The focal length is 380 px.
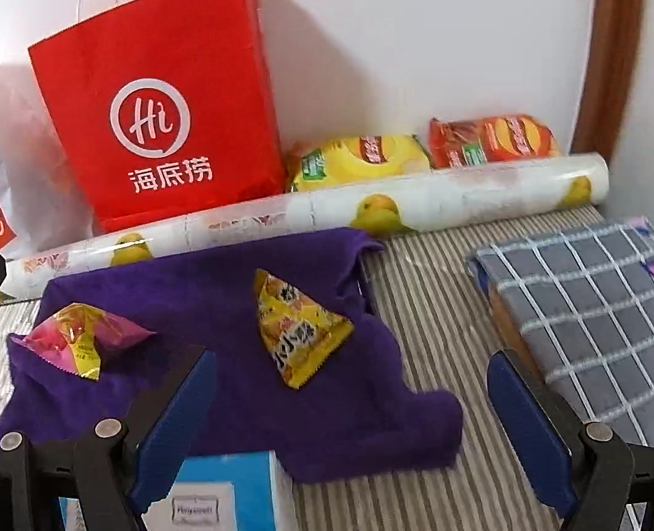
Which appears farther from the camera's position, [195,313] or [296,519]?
[195,313]

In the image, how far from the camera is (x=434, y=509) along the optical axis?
7.83 inches

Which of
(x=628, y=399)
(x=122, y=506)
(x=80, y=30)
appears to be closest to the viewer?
(x=122, y=506)

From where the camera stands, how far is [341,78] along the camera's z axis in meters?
0.42

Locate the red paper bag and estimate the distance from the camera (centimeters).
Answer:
(160, 119), 31.3 centimeters

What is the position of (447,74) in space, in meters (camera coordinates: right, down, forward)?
(0.151, -0.245, 0.426)

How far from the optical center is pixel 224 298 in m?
0.34

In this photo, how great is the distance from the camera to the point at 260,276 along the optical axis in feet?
0.90

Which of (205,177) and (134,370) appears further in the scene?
(205,177)

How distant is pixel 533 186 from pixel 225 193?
327 mm

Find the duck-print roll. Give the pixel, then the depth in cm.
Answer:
[406,205], 35.2 cm

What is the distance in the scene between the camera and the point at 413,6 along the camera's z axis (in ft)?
1.18

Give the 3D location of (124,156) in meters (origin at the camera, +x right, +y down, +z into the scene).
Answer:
(-0.208, -0.108, 0.336)

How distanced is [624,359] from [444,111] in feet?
1.24

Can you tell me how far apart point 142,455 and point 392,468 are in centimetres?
19.4

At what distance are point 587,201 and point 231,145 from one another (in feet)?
1.33

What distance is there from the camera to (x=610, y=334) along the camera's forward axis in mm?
236

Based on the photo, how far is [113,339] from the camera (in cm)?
27.9

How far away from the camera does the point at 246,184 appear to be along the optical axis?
0.38 m
